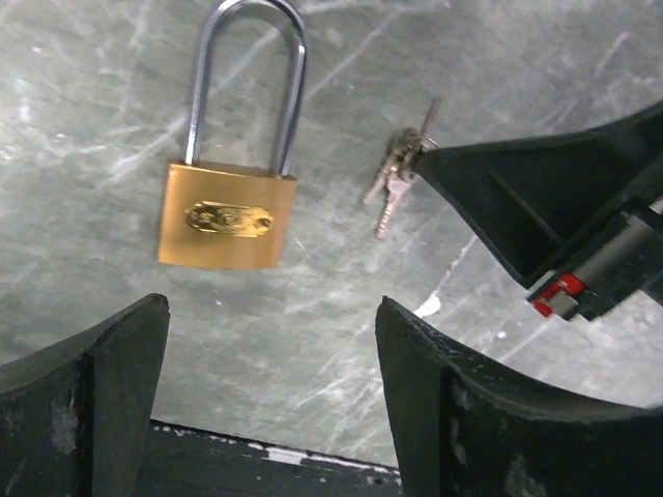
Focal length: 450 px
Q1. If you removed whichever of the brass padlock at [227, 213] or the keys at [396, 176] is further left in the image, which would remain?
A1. the keys

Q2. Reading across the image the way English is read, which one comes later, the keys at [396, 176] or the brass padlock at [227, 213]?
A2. the keys

